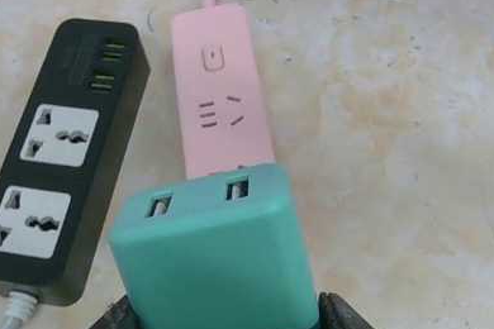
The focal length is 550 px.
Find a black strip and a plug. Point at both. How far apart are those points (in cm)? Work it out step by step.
Black strip: at (62, 161), depth ≈ 27.3 cm
Plug: at (214, 268), depth ≈ 11.5 cm
Gap in the image plane ≈ 9.3 cm
Depth gap = 27.3 - 11.5 = 15.8 cm
Straight-line distance = √(gap in the image plane² + depth gap²) = √(9.3² + 15.8²) = 18.3 cm
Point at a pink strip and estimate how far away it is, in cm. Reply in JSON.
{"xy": [227, 98], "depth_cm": 28.4}
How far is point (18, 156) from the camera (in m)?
0.276
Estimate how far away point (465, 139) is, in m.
0.300
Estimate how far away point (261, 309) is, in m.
0.119
